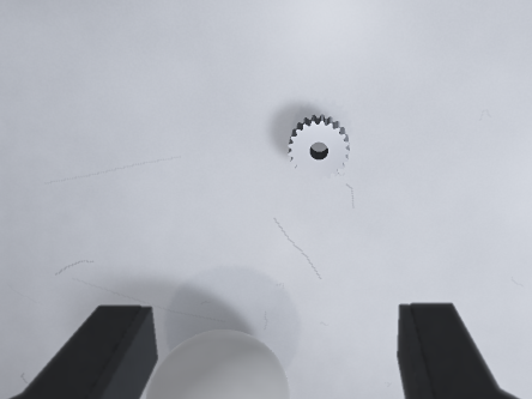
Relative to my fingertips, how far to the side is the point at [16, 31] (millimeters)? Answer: 102 to the left
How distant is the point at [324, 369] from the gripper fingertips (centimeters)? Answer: 15.7
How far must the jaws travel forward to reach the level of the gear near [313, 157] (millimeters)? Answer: 108
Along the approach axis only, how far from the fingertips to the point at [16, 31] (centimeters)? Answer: 11.7
